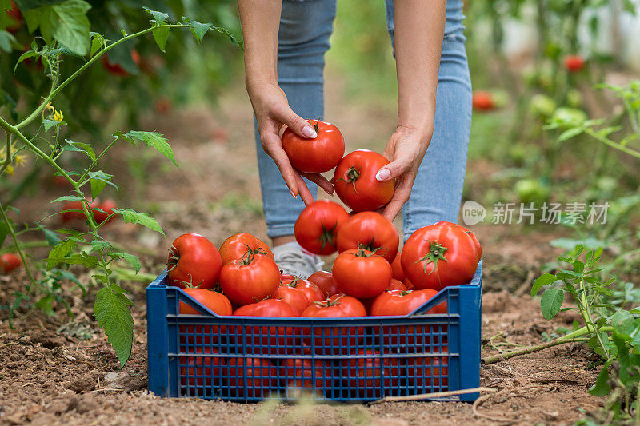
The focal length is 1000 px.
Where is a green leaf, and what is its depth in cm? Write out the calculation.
Pixel: (115, 321)
Edge pixels: (106, 287), (126, 363)
Apparent size = sqrt((126 - 106)^2 + (363 - 287)^2) = 79 px
Real size: about 9.6 cm
Distance from the camera = focal length * real size / apparent size = 1000 * 9.6 / 79 = 121.5 cm
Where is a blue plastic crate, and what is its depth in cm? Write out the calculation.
Pixel: (312, 352)
Edge pixels: (149, 352), (478, 349)
Apparent size = sqrt((478 - 149)^2 + (352 - 349)^2) = 329 px
Real size: about 38.5 cm
Distance from the camera = focal length * real size / apparent size = 1000 * 38.5 / 329 = 117.0 cm
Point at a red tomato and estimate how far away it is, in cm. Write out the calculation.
Pixel: (439, 256)
Edge pixels: (401, 262), (477, 252)
Apparent size = sqrt((477 - 401)^2 + (262 - 252)^2) = 77 px
Real size: about 9.2 cm
Distance from the camera = focal length * real size / apparent size = 1000 * 9.2 / 77 = 119.5 cm
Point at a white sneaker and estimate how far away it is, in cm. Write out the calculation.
Pixel: (297, 260)
Edge pixels: (272, 250), (321, 269)
Apparent size = sqrt((321 - 272)^2 + (269 - 250)^2) = 53 px
Real size: about 8.1 cm
Distance from the camera = focal length * real size / apparent size = 1000 * 8.1 / 53 = 152.8 cm
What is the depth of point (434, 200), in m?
1.465
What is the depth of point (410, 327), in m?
1.163
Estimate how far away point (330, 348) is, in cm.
116.7
